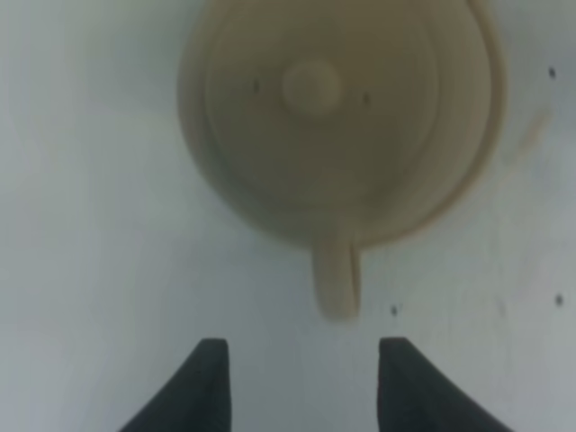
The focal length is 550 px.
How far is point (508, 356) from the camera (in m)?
0.204
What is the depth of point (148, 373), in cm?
23.7
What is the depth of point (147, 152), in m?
0.220
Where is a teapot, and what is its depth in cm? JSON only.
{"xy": [333, 116], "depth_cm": 20.5}
